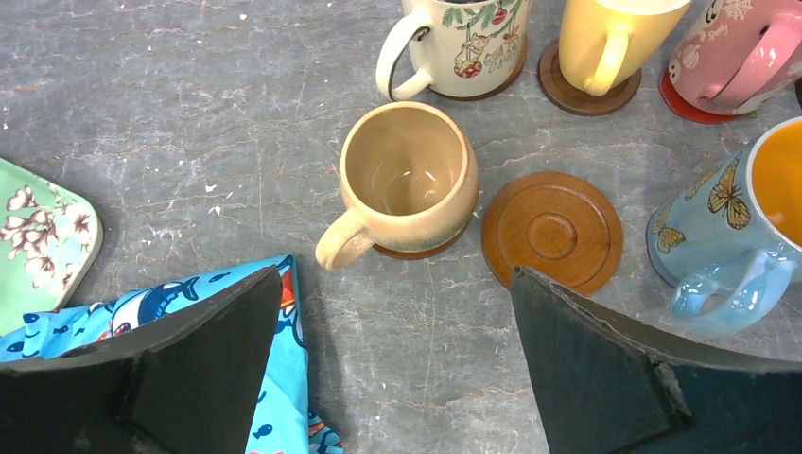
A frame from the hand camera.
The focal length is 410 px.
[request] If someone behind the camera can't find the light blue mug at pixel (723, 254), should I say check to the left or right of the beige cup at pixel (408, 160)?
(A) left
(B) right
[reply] (B) right
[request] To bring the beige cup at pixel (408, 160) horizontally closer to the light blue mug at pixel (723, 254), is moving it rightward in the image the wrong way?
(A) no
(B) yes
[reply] (A) no
